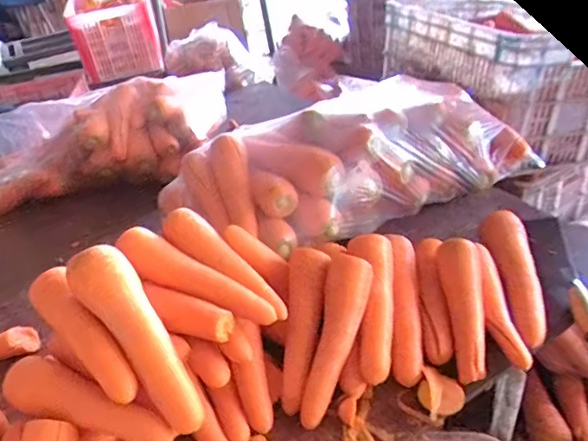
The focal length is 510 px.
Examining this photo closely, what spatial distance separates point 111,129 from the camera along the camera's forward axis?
1027 mm

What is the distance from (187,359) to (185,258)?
4.70 inches

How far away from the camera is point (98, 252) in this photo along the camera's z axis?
57.5 cm

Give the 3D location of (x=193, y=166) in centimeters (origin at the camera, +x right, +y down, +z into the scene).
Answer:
(-15.3, -8.2, 78.0)

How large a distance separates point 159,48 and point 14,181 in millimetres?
1236

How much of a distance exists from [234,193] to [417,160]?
0.279 meters

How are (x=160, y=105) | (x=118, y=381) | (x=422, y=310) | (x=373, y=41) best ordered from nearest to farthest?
1. (x=118, y=381)
2. (x=422, y=310)
3. (x=160, y=105)
4. (x=373, y=41)

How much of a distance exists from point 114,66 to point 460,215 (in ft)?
5.590

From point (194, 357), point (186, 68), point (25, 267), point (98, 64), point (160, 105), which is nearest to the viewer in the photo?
point (194, 357)

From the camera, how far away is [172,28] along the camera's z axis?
249.6 cm

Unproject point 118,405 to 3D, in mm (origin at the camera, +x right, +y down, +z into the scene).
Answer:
(-181, 190, 527)

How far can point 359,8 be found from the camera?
1753 mm

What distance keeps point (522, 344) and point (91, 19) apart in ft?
6.519

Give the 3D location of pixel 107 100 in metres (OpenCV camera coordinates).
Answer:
(-0.399, -0.256, 1.096)

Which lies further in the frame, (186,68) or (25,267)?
(186,68)

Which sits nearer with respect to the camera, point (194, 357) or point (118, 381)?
point (118, 381)

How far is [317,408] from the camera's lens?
597 mm

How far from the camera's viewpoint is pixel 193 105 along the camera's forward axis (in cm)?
117.2

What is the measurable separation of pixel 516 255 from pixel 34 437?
63.4 centimetres

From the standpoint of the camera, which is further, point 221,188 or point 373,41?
point 373,41

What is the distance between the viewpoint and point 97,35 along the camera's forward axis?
2.037 metres

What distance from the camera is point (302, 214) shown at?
0.757m

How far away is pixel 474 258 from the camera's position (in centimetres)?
68.3
